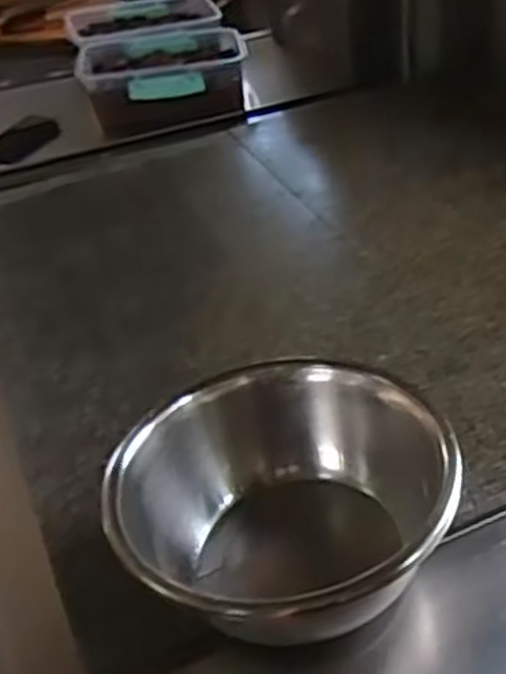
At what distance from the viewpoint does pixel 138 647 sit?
0.766 m

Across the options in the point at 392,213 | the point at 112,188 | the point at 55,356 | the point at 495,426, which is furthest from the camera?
the point at 112,188

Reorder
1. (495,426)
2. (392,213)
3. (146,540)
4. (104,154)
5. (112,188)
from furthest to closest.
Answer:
(104,154)
(112,188)
(392,213)
(495,426)
(146,540)

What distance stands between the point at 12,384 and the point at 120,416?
0.490ft

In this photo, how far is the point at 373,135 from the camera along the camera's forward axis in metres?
1.562

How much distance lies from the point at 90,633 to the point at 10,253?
693mm

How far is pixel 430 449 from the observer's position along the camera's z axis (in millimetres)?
708

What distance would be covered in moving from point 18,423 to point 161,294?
303 millimetres

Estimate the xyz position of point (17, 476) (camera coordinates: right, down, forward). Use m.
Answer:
(-0.242, 0.149, 0.915)

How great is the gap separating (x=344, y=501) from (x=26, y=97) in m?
1.277

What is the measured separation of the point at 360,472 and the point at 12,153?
1.118m

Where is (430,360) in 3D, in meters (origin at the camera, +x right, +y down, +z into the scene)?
(0.207, 0.029, 0.970)

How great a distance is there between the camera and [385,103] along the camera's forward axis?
171.7 cm

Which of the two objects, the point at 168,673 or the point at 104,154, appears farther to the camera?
the point at 104,154

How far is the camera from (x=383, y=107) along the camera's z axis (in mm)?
1692

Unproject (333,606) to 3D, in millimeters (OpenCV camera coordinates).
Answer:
(64, 219, 664)

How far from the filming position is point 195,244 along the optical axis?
132.1cm

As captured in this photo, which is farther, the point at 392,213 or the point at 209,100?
the point at 209,100

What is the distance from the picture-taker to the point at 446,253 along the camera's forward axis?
3.789 ft

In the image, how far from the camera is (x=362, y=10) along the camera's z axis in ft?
5.711

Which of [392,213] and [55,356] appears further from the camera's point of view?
[392,213]

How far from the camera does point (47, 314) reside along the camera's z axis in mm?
1152

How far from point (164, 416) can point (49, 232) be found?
694 mm
